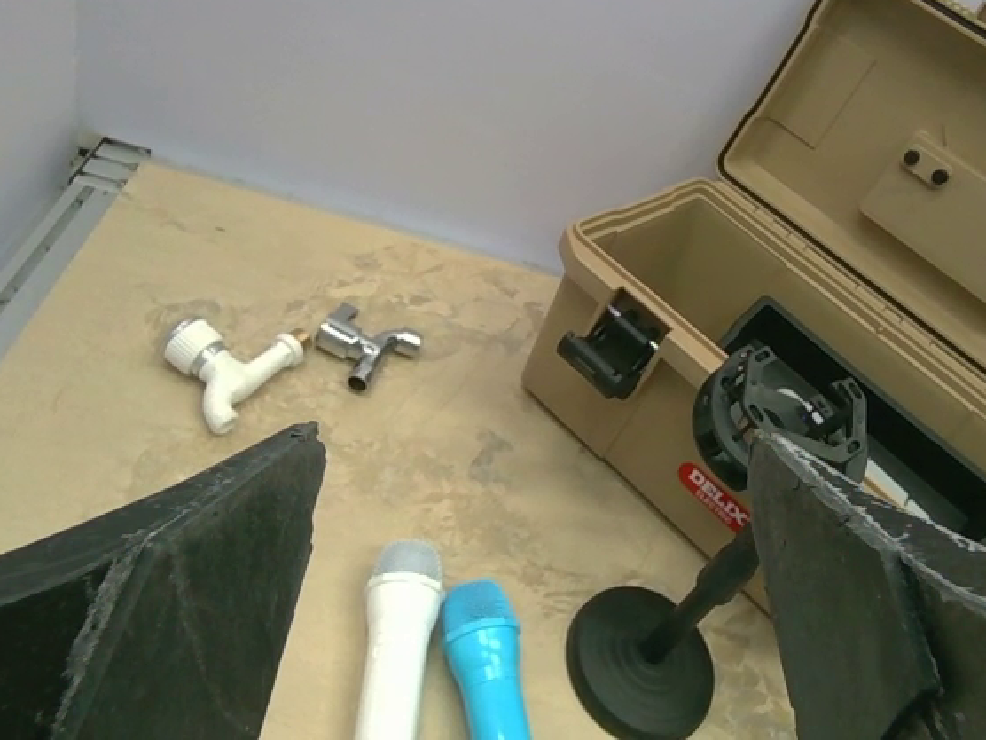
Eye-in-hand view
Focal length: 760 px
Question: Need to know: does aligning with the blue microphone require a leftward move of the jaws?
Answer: Yes

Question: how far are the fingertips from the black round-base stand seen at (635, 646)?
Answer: 0.428 metres

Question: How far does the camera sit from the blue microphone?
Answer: 0.462 metres

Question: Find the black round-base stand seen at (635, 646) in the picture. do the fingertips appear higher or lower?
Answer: Higher

